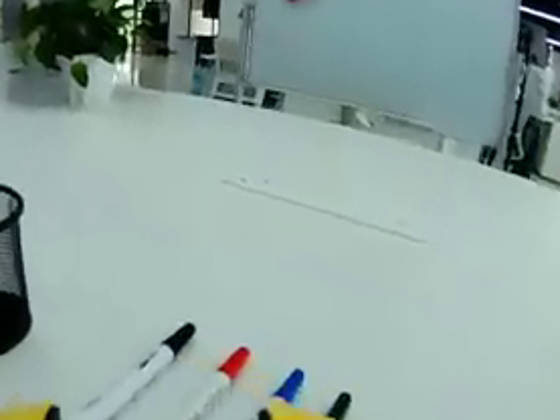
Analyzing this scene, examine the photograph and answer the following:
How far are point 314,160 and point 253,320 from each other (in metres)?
0.48

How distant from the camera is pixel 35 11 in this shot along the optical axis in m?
0.87

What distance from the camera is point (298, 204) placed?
0.56m

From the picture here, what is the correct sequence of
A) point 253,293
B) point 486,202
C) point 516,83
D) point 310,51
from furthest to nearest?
1. point 310,51
2. point 516,83
3. point 486,202
4. point 253,293

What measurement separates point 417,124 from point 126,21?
91.9cm

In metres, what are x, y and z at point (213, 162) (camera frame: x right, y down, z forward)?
(-0.106, -0.077, 0.677)

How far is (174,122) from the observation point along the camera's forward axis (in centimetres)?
89.3

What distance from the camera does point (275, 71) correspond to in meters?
1.43

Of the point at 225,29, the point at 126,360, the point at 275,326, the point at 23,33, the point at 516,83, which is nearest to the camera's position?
the point at 126,360

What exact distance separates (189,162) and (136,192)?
150 mm

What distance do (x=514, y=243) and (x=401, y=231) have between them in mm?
199

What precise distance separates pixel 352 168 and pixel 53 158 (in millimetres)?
512

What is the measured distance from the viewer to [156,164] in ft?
2.05

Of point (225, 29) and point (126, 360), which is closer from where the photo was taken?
point (126, 360)

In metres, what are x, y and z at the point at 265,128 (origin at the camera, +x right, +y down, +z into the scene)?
(-0.029, -0.185, 0.959)

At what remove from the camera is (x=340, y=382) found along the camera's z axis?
0.28m

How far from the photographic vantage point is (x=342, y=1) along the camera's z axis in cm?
125.2

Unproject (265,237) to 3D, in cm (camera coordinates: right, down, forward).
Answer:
(-1.5, 3.0, 46.5)

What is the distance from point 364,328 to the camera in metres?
0.34

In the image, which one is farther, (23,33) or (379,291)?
(23,33)

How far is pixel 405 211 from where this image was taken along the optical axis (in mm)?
606

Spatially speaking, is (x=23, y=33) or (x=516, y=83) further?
(x=516, y=83)

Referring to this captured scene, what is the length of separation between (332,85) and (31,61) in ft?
3.07
